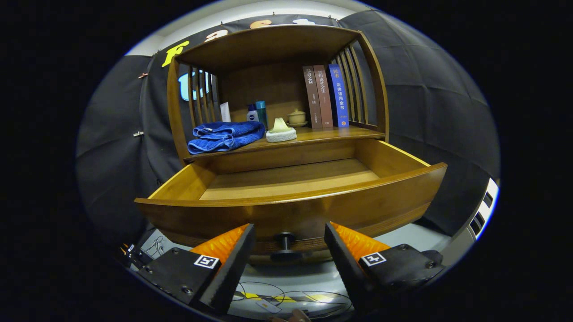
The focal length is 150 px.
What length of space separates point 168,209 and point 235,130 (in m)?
0.254

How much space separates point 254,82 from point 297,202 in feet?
2.094

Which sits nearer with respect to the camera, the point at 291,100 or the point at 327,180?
the point at 327,180

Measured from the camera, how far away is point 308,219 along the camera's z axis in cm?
13.9

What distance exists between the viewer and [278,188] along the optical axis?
1.131 feet

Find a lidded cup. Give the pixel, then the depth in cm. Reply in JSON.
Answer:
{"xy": [296, 117], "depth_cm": 51.4}

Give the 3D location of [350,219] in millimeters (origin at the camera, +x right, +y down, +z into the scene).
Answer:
(68, 67, 144)

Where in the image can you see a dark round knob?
(285, 243)

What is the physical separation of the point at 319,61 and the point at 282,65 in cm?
17.3

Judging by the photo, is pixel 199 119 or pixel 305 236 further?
pixel 199 119

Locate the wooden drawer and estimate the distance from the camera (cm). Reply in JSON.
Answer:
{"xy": [291, 210], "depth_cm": 13.3}

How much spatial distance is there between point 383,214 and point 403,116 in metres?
0.833

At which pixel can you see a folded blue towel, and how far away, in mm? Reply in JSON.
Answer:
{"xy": [224, 135], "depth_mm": 329}

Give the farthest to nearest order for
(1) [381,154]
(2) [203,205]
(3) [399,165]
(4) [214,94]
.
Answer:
(4) [214,94] → (1) [381,154] → (3) [399,165] → (2) [203,205]

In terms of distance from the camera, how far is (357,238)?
0.096 metres

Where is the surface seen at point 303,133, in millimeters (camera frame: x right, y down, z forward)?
(39, -112, 410)

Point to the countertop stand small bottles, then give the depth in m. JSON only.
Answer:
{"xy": [253, 112], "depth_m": 0.541}

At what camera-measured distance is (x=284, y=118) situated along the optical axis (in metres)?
0.610

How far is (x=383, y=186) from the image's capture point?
0.426 feet

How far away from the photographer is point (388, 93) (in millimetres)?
649

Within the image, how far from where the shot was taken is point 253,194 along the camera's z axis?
334 millimetres

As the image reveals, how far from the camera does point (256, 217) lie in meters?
0.136
